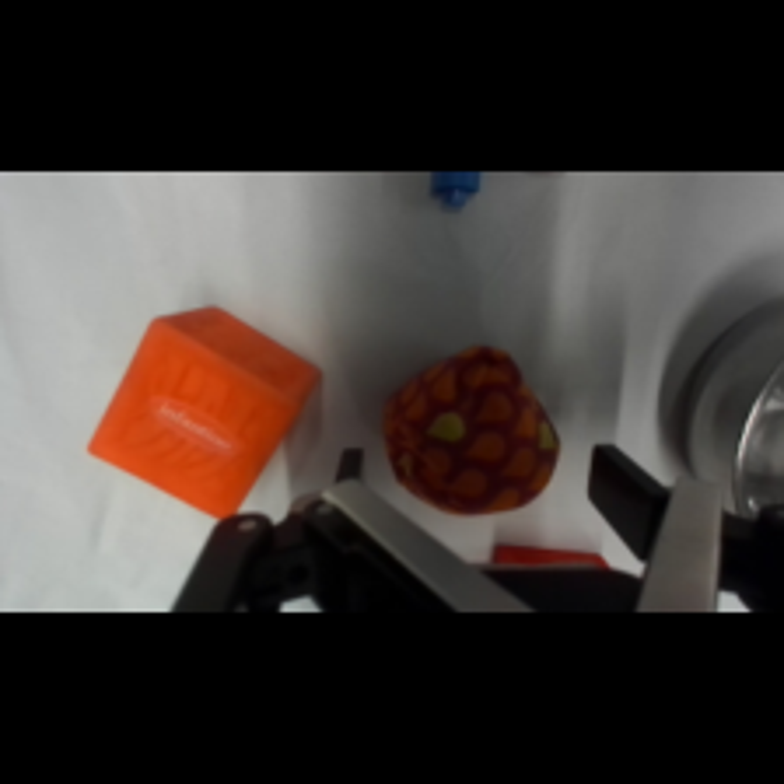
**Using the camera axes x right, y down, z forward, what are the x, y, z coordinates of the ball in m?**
(0.028, 0.013, 0.151)

